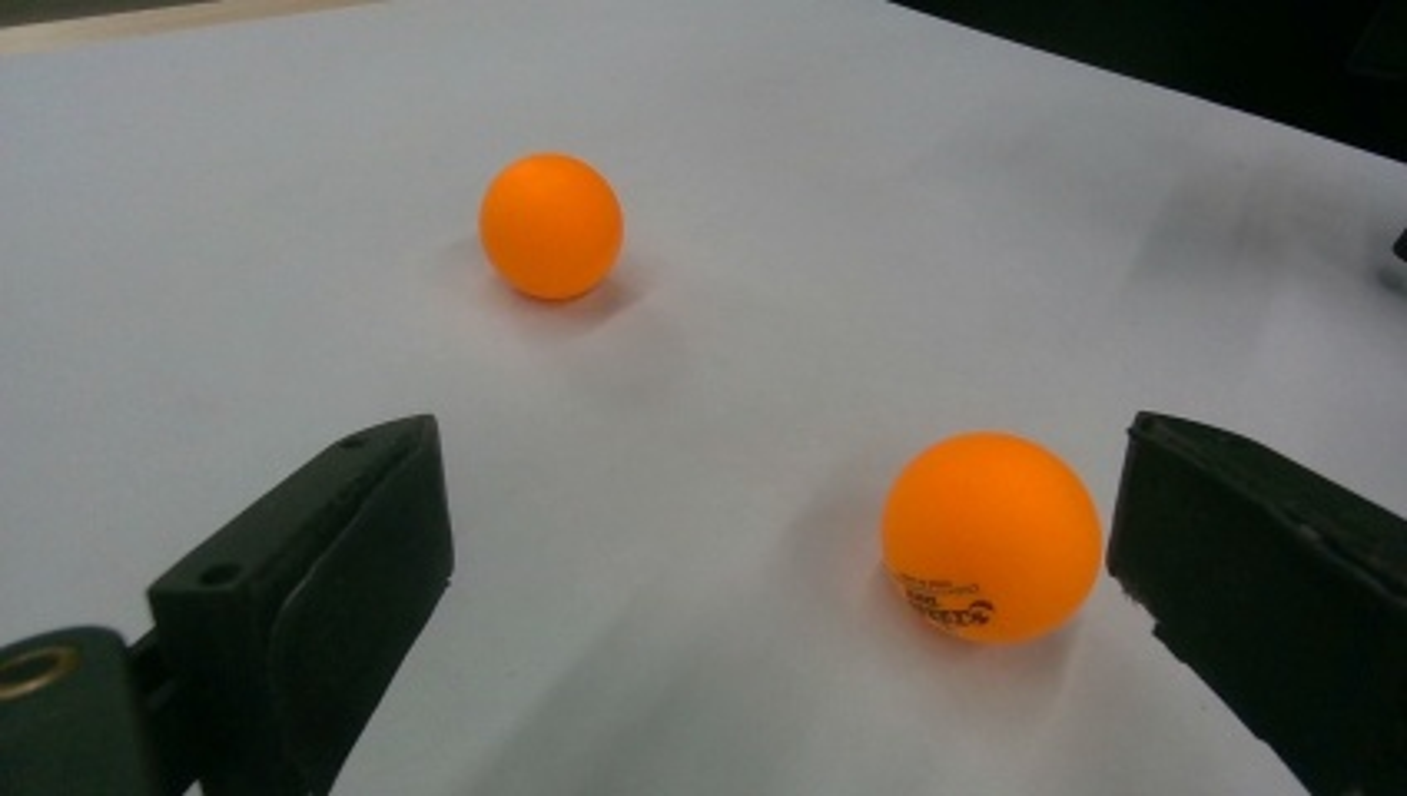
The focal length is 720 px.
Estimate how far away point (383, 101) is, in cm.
29.4
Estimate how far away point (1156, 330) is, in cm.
23.6
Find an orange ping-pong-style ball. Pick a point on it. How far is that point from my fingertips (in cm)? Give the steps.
Where the fingertips would meet: pixel (765, 445), depth: about 11.4 cm
Orange ping-pong-style ball: pixel (993, 538), depth: about 12.3 cm
Forward = object depth - fingertip depth = 12.3 - 11.4 = 0.9 cm
Right of the fingertips: about 4.0 cm
Down from the fingertips: about 1.7 cm
Straight-line distance = sqrt(forward^2 + right^2 + down^2) = sqrt(0.9^2 + 4.0^2 + 1.7^2) = 4.4 cm
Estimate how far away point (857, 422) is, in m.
0.19
